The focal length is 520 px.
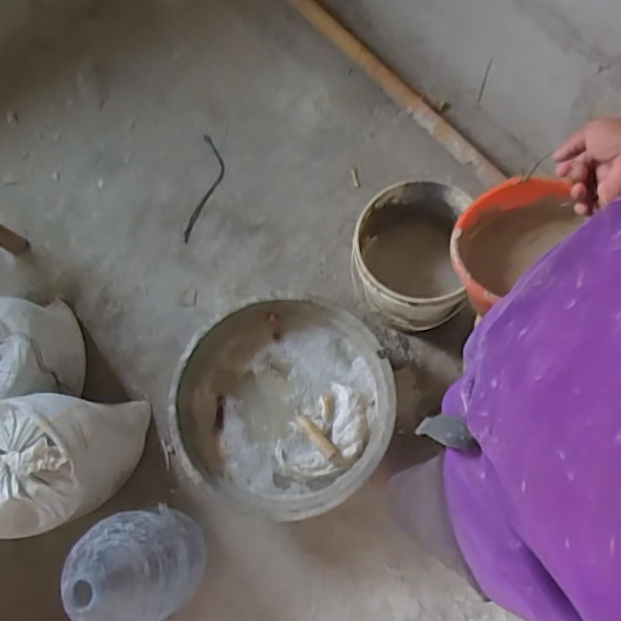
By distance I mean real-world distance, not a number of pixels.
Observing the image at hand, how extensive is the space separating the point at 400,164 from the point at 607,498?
55.88 inches

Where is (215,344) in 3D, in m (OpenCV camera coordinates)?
(-0.238, 0.088, 1.305)

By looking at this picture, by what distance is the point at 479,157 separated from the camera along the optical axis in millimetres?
1376

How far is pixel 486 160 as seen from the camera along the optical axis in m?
1.37

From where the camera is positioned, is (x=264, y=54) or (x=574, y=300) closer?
(x=574, y=300)

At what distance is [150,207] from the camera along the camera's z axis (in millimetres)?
1520

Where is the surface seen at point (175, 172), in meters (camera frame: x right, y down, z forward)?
(-0.393, -0.401, 1.544)

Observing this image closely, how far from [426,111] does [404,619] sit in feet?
4.18

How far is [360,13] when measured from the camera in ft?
5.10

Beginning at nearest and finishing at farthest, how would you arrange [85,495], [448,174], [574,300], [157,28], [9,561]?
[574,300] → [85,495] → [9,561] → [448,174] → [157,28]

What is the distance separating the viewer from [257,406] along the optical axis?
1261mm

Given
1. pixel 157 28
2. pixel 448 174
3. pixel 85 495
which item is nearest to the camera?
pixel 85 495

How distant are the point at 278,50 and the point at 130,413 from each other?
3.793 ft

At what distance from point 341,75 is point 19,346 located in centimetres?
115.6

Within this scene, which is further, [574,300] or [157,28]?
[157,28]

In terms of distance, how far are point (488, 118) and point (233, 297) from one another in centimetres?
83.0

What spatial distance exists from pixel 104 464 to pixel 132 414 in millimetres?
193

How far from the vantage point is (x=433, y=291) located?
48.95 inches

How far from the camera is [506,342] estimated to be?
318 millimetres

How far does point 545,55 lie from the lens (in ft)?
3.70

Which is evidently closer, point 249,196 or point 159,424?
point 159,424

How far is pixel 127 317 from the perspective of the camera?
1423 mm

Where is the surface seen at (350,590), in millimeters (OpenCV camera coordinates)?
(95, 655, 1177)
